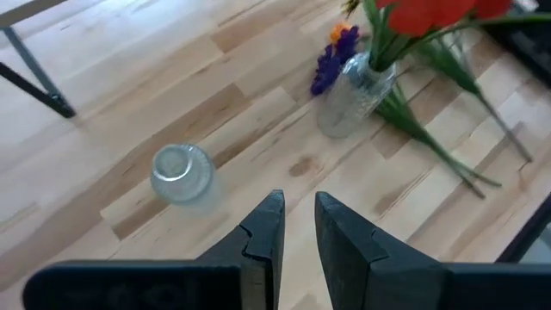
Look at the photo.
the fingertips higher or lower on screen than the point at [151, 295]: higher
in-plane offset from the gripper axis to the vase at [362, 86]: 7.5 cm to the right, 2.7 cm up
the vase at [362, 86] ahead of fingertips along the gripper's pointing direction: 19.0 cm
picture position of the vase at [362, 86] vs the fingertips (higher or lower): higher
